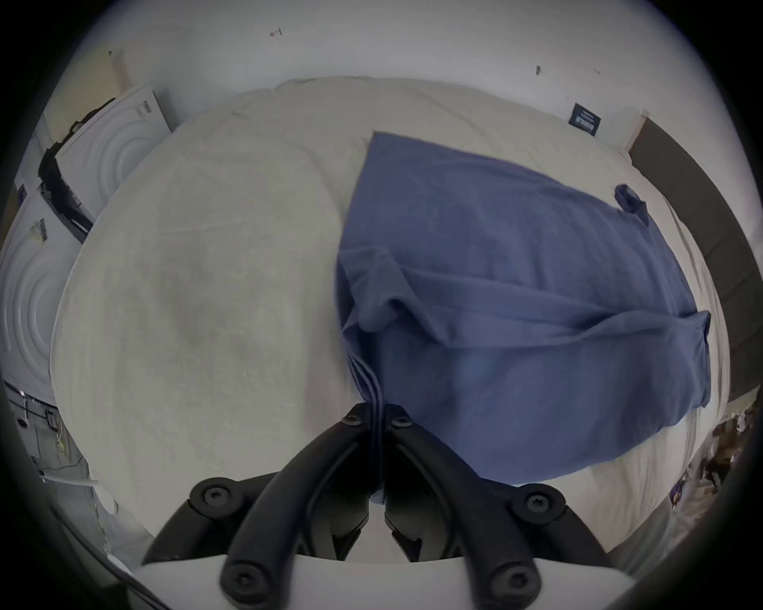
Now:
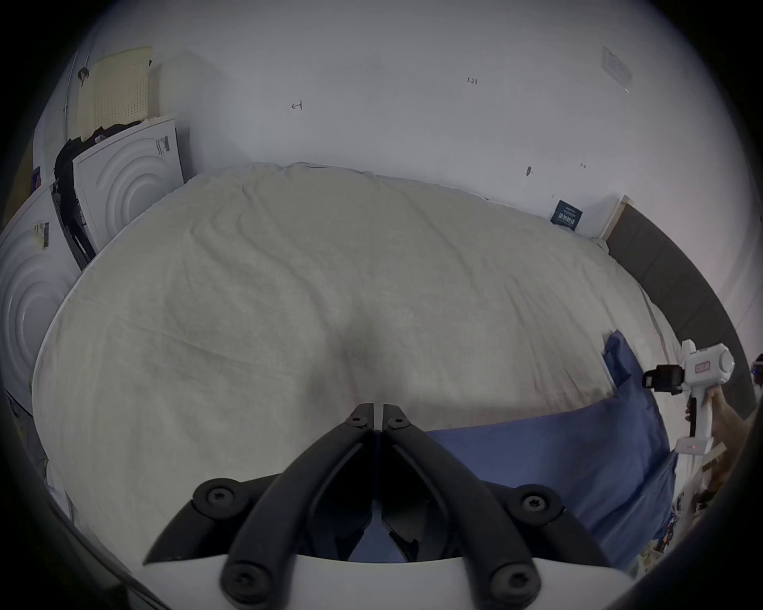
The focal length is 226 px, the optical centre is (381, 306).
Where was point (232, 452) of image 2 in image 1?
[212, 316]
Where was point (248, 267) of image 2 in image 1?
[241, 154]
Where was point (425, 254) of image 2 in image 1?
[430, 120]
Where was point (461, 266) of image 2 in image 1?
[472, 130]
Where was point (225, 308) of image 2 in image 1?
[217, 189]
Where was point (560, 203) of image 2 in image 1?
[577, 106]
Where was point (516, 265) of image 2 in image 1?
[533, 140]
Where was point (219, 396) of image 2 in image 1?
[205, 262]
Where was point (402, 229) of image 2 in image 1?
[403, 106]
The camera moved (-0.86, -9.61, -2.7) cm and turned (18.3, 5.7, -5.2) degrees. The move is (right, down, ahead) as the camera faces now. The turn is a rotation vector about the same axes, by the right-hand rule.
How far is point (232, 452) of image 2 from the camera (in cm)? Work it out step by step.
Match in image 1: (212, 316)
Lens distortion: too large to triangulate
Estimated depth ≈ 14.8 cm
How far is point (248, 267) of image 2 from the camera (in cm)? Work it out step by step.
Match in image 1: (241, 154)
Lens distortion: too large to triangulate
Estimated depth ≈ 30.1 cm
